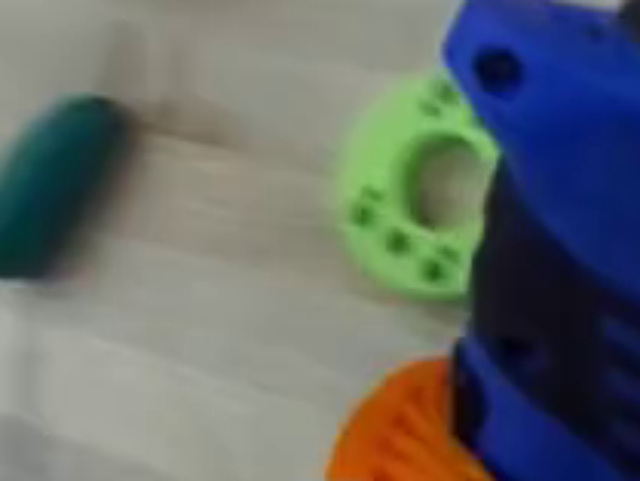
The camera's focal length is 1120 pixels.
(1) how far away is the dark green vegetable near (53, 185) from the camera in this shot
Measure in centimeters. Digits only.
Solution: 50.6
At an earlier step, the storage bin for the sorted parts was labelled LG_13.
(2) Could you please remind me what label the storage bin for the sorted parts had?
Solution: LG_13
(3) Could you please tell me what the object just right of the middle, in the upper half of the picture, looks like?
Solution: It is a light green ring with an open center and small dark marks or holes on its face.
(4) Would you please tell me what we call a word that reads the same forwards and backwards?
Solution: A word that reads the same in both directions is called a palindrome.
(5) Less than 99 cm from the camera: is that where the spot at pixel (344, 344) is? (yes/no)
Solution: Yes
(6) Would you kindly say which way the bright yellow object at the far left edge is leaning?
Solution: The object at the far left edge is actually dark green rather than bright yellow, and its top leans to the right.
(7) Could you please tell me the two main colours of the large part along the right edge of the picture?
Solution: Blue and black
(8) Depth to the point near (629, 228), please. Measure in centimeters. Digits only.
Solution: 13.9
